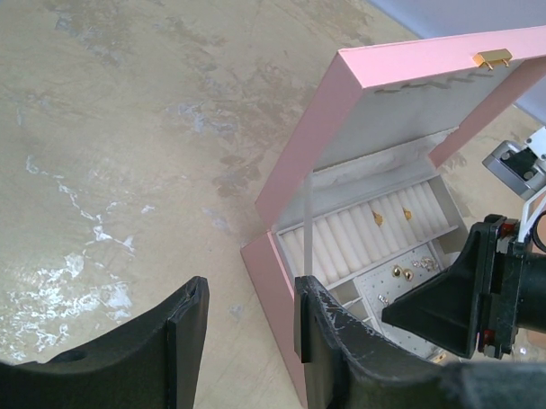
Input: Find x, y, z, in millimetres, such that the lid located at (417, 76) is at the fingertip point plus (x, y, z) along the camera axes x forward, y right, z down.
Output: (63, 85, -103)
